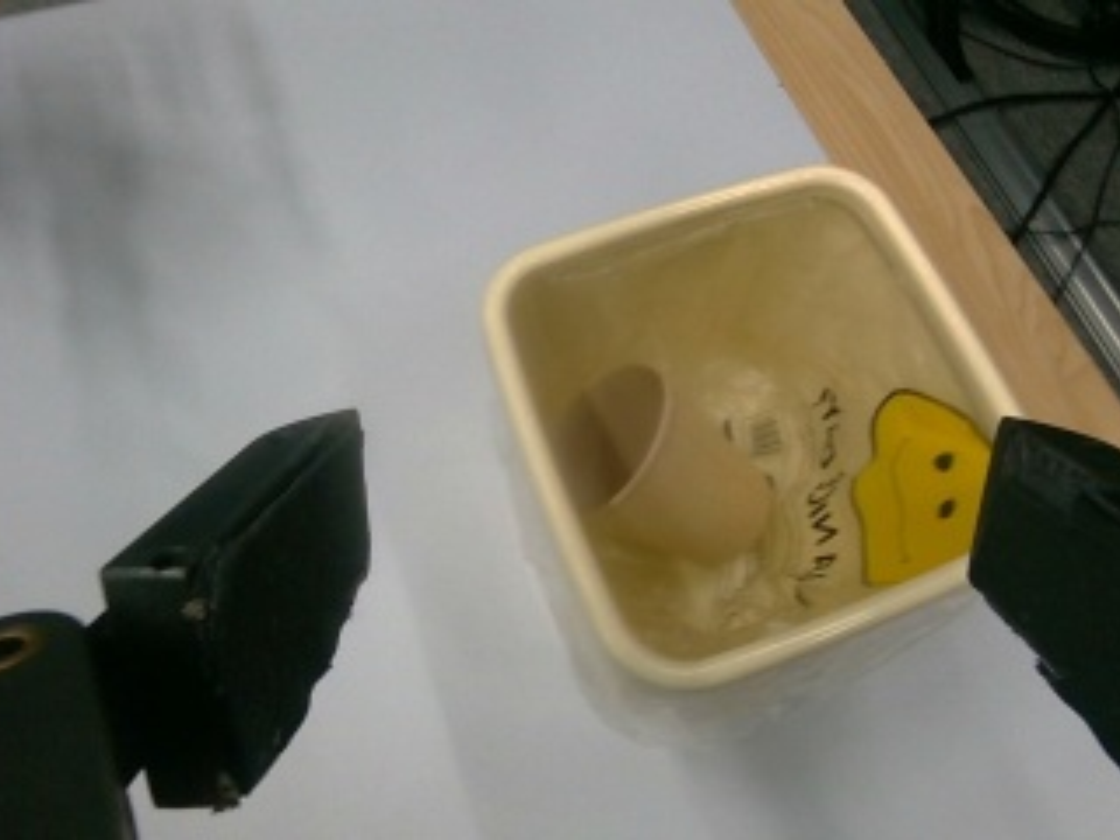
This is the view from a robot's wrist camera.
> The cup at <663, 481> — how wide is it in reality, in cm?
Measured across, the cup at <663, 481> comes to 6.1 centimetres.
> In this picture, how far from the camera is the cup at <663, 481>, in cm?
The cup at <663, 481> appears at a camera distance of 29.9 centimetres.
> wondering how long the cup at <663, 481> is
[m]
The longest side of the cup at <663, 481> is approximately 0.102 metres.
